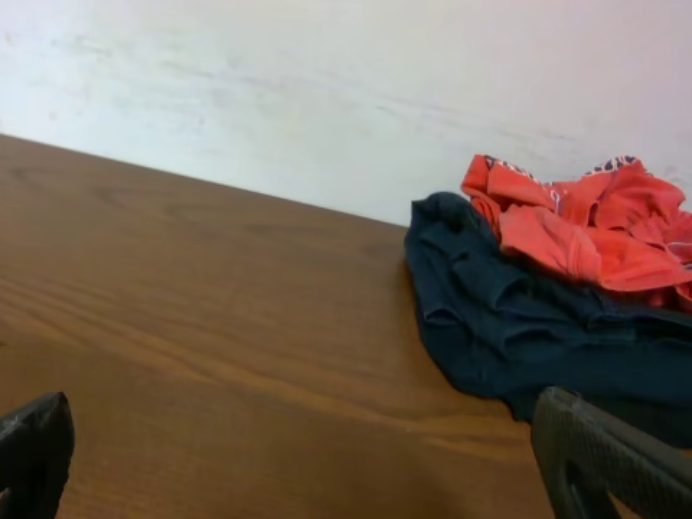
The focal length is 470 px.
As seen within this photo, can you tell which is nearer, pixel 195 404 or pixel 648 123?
pixel 195 404

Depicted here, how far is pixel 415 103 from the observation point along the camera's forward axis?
1.818ft

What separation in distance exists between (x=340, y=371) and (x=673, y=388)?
236 millimetres

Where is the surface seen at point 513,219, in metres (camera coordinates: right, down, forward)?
(0.136, -0.033, 0.399)

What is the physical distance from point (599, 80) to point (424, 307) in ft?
1.08

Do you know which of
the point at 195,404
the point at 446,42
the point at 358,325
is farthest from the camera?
the point at 446,42

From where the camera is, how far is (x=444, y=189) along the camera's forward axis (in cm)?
59.8

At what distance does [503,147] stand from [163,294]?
0.42 m

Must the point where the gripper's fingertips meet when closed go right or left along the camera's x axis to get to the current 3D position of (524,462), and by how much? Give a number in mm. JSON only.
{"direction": "right", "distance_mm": 130}

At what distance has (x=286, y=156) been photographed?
599 millimetres

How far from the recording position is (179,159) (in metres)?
0.62

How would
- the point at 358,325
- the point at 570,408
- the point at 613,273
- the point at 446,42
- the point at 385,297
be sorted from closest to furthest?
the point at 570,408, the point at 613,273, the point at 358,325, the point at 385,297, the point at 446,42

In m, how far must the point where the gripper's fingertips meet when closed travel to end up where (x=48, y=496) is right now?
0.05

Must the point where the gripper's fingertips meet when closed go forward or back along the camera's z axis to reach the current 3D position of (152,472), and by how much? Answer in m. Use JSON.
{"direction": "forward", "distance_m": 0.162}

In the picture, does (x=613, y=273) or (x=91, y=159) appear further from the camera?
(x=91, y=159)

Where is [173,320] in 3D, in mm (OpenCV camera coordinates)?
(-141, 50, 371)

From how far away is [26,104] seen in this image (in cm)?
60.3

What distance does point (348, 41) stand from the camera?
1.741 ft

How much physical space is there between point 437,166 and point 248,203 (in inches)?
9.42

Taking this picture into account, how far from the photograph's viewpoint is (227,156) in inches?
23.92

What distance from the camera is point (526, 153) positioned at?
568mm

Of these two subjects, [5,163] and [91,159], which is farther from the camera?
[91,159]

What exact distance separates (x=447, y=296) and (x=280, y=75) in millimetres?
334

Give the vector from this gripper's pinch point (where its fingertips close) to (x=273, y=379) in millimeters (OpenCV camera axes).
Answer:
(-44, 54, 246)

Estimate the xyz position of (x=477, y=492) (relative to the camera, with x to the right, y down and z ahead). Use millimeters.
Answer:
(81, 145, 300)

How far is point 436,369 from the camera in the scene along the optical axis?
39.3 centimetres

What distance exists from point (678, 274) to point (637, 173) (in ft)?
0.59
